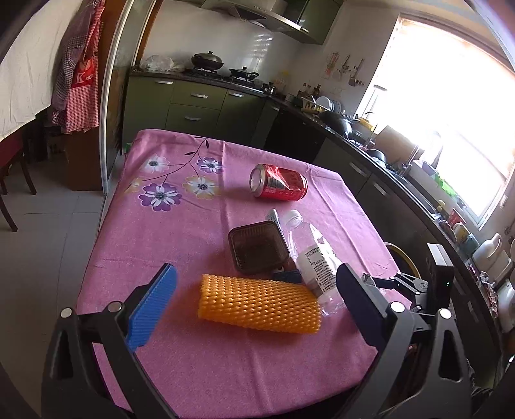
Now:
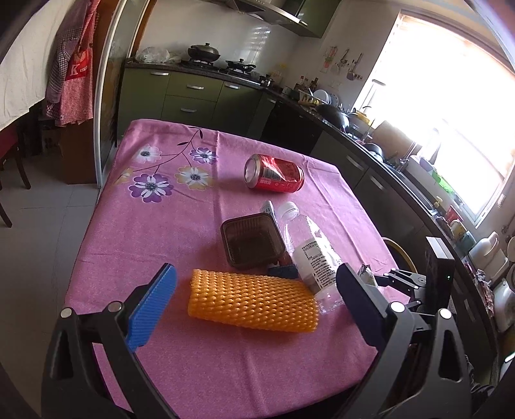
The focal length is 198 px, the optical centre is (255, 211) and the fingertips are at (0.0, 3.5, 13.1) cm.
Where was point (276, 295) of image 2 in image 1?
[281, 298]
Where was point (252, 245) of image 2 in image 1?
[258, 252]
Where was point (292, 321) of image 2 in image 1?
[295, 322]
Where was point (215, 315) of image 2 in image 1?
[223, 317]
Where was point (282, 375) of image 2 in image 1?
[286, 374]
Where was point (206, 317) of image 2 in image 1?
[215, 319]
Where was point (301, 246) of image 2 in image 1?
[304, 252]
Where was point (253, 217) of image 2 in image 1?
[259, 225]
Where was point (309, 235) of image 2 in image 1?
[312, 241]
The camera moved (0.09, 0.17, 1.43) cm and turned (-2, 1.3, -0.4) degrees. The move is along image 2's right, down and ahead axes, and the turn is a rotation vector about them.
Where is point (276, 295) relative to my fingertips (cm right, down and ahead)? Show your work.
Match in image 1: (281, 298)
Lens distortion: small
Corrected for the turn = (281, 298) rotated by (2, -1.3, 0.4) degrees = (276, 290)
Parallax in y = 290 - 295 = -5 px, too small to triangulate
Depth: about 19.3 cm
Right of the camera: about 2.2 cm
Down from the camera: about 8.8 cm
From the fingertips = (right, down, depth) - fingertips = (2.2, 8.8, 19.3) - (0.0, 3.5, 13.1) = (2.2, 5.3, 6.2) cm
Between the fingers? no
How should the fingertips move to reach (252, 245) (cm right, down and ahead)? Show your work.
Match in image 1: (258, 252)
Lens distortion: small
Corrected for the turn = (258, 252) rotated by (2, -1.3, 0.4) degrees = (253, 245)
Parallax in x = 253 - 252 = 1 px, too small to triangulate
Depth: about 23.4 cm
Right of the camera = (x - centre x) * depth / focal length = (252 - 255) * 23.4 / 198 = -0.4 cm
Down from the camera = (y - centre y) * depth / focal length = (245 - 211) * 23.4 / 198 = 4.0 cm
From the fingertips = (right, down, depth) - fingertips = (-0.4, 4.0, 23.4) - (0.0, 3.5, 13.1) = (-0.4, 0.5, 10.3) cm
Between the fingers? no
